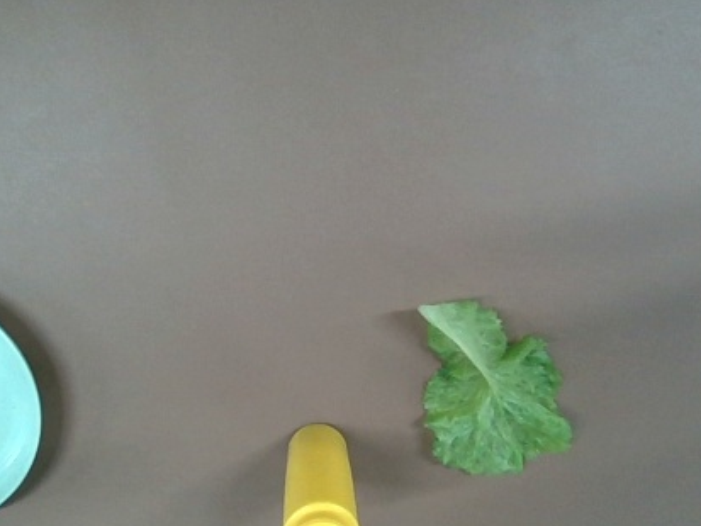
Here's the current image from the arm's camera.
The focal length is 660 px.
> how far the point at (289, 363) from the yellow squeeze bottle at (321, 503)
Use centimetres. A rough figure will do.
My estimate is 14 centimetres.
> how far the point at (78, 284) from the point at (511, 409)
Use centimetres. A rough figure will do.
My estimate is 35 centimetres.
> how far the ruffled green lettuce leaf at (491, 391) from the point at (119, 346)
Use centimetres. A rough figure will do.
My estimate is 29 centimetres.
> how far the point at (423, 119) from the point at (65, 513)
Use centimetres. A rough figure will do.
My estimate is 42 centimetres.
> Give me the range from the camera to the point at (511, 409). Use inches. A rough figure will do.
It's roughly 20 inches from the lens.
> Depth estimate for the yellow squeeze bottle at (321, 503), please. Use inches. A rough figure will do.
I'd say 15 inches.
